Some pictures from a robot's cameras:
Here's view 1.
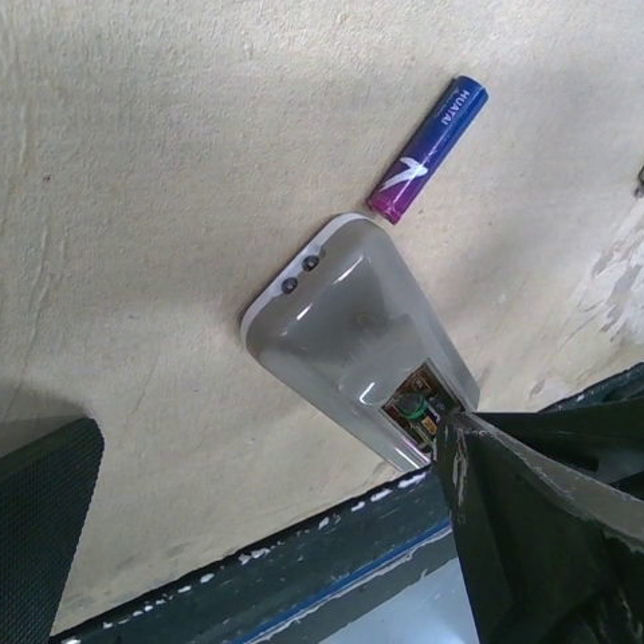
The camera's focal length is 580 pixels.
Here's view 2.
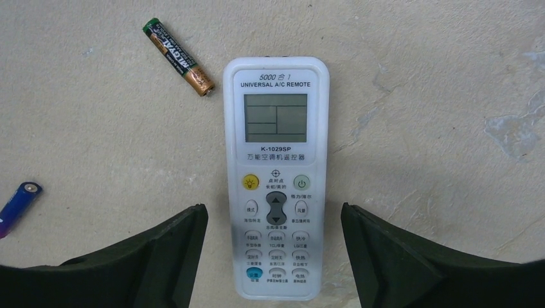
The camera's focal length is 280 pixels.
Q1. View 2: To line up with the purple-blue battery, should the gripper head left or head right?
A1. Left

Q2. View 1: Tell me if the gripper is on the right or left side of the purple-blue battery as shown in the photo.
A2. Left

